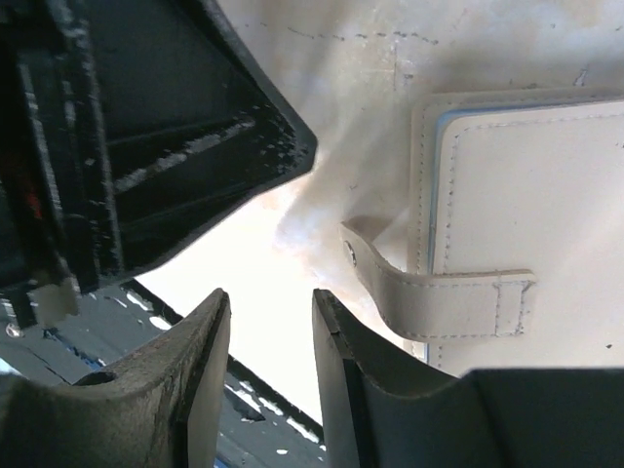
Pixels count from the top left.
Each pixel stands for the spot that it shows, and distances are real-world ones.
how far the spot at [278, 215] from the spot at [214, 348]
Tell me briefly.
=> Just about 7.6 cm.
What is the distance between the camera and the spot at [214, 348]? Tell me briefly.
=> About 10.5 cm from the camera.
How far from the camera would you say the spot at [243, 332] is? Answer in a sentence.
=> It's 20.1 cm away.
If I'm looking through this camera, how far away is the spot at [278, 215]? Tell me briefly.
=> Roughly 17.1 cm from the viewpoint.
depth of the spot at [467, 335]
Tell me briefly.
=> Roughly 11.9 cm from the viewpoint.
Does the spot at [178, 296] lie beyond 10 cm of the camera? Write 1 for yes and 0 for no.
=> 1
